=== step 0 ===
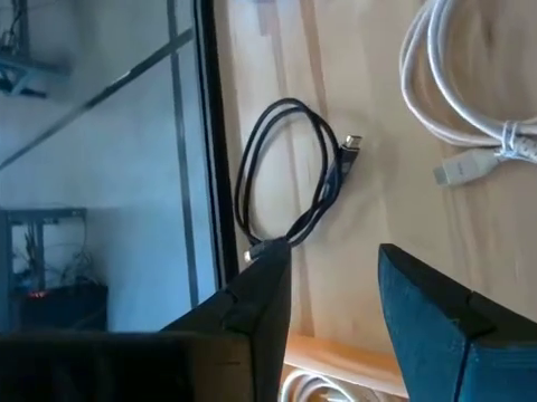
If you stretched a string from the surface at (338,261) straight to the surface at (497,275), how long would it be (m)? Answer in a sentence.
In the real scene, the surface at (338,261) and the surface at (497,275) are separated by 0.129 m, point to point.
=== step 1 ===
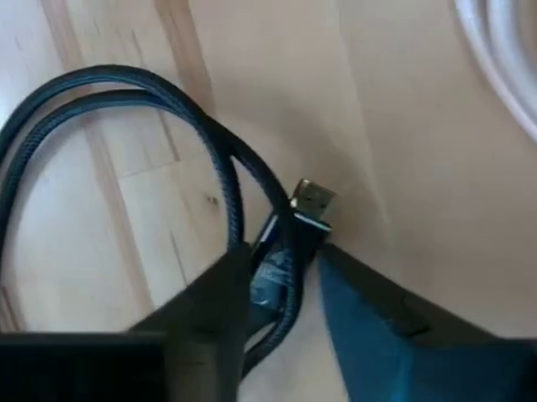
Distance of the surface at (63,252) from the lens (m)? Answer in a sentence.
The distance from the camera to the surface at (63,252) is 0.132 m.
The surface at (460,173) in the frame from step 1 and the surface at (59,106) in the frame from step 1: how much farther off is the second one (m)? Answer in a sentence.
Subtracting the depth of the surface at (460,173) in the frame from step 1 from that of the surface at (59,106) in the frame from step 1 gives 0.021 m.
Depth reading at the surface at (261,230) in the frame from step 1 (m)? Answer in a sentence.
The surface at (261,230) in the frame from step 1 appears at a camera distance of 0.103 m.
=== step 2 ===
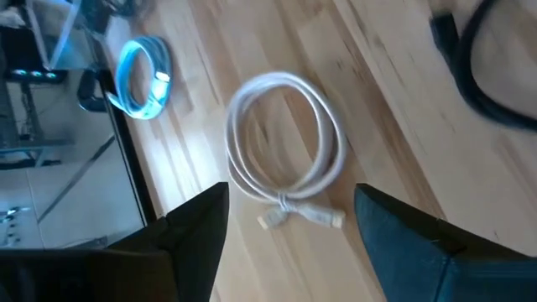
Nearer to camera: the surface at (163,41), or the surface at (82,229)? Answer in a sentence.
Measured from the camera, the closer of the surface at (163,41) and the surface at (82,229) is the surface at (163,41).
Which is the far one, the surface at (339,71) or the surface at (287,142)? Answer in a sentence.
In this photo, of the surface at (339,71) and the surface at (287,142), the more distant one is the surface at (287,142).
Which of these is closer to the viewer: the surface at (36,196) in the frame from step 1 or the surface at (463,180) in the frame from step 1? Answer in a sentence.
The nearer to the camera, of the surface at (36,196) in the frame from step 1 and the surface at (463,180) in the frame from step 1, is the surface at (463,180) in the frame from step 1.
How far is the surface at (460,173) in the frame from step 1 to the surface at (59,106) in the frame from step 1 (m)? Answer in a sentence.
The surface at (460,173) in the frame from step 1 and the surface at (59,106) in the frame from step 1 sit about 0.128 m from each other.
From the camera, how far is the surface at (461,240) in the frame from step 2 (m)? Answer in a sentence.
The distance from the camera to the surface at (461,240) in the frame from step 2 comes out to 0.063 m.
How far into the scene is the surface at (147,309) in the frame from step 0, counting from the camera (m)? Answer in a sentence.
The image puts the surface at (147,309) in the frame from step 0 at a depth of 2.278 m.
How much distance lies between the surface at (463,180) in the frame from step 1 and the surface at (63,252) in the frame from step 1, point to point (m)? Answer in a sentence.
The vector from the surface at (463,180) in the frame from step 1 to the surface at (63,252) in the frame from step 1 has a length of 0.136 m.
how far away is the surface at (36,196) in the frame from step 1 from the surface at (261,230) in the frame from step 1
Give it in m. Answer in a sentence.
The 3D distance between the surface at (261,230) in the frame from step 1 and the surface at (36,196) in the frame from step 1 comes to 0.089 m.
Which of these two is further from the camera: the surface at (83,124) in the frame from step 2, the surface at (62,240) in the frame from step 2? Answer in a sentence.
Of the surface at (83,124) in the frame from step 2 and the surface at (62,240) in the frame from step 2, the one with the larger depth is the surface at (62,240) in the frame from step 2.
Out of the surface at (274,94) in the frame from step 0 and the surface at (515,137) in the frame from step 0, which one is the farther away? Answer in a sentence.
Of the surface at (274,94) in the frame from step 0 and the surface at (515,137) in the frame from step 0, the more remote from the camera is the surface at (274,94) in the frame from step 0.
